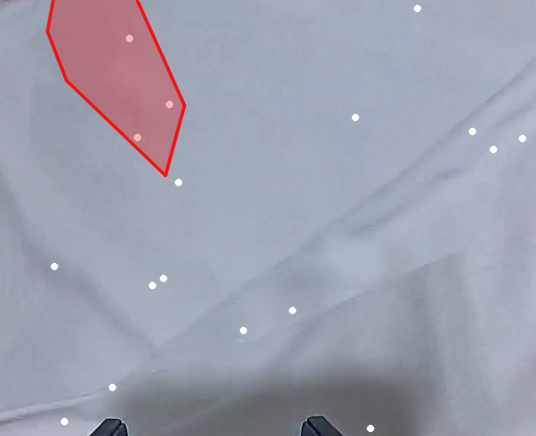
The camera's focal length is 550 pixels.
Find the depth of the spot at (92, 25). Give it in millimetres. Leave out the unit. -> 374
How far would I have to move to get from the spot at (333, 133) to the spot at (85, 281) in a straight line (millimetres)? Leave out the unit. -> 143
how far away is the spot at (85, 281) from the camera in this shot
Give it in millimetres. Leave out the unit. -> 270
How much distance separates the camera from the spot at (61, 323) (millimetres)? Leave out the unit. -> 271
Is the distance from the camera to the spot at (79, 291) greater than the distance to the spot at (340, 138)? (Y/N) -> Y
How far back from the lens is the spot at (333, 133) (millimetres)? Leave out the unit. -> 219
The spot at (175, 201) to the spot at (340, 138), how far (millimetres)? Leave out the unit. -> 82
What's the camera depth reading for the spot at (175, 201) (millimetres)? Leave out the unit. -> 254
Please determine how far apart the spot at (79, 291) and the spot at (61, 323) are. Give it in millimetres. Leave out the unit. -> 20
